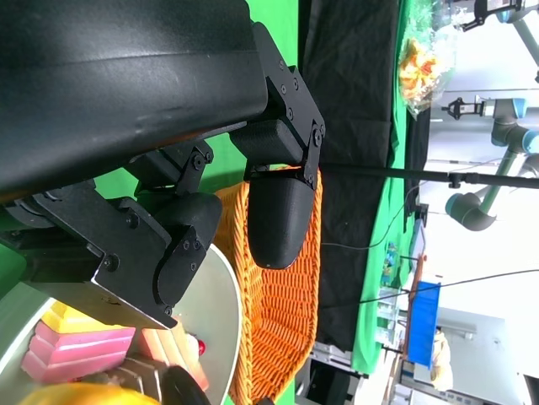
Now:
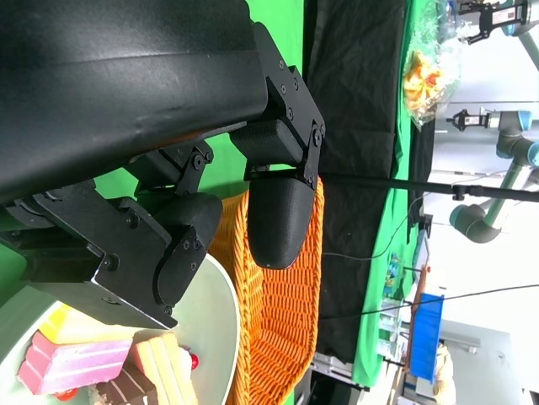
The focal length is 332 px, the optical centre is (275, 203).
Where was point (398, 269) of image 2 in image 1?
[395, 258]
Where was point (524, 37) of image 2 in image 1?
[518, 24]
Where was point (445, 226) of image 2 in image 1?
[440, 215]
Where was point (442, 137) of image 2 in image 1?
[437, 125]
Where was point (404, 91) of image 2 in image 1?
[400, 80]
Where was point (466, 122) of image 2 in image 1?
[462, 111]
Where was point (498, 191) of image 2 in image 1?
[493, 178]
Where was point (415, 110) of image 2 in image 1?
[411, 99]
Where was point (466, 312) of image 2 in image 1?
[463, 299]
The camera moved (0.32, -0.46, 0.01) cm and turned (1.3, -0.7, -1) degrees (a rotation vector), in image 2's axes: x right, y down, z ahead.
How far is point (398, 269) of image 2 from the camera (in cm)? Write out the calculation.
Match in image 1: (395, 258)
Lens distortion: small
With the camera's turn undone = (395, 258) rotated by (-1.3, 0.7, 1) degrees = (399, 268)
Parallax in x = 399 − 398 = 1 px, too small to triangulate
Depth by eye ≈ 109.8 cm
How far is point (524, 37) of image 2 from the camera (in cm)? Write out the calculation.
Match in image 1: (518, 24)
Lens distortion: small
With the camera's turn undone = (518, 24) rotated by (-1.3, 0.7, 1) degrees = (524, 36)
Parallax in y = 36 − 37 = -1 px, too small to triangulate
Depth by eye ≈ 114.9 cm
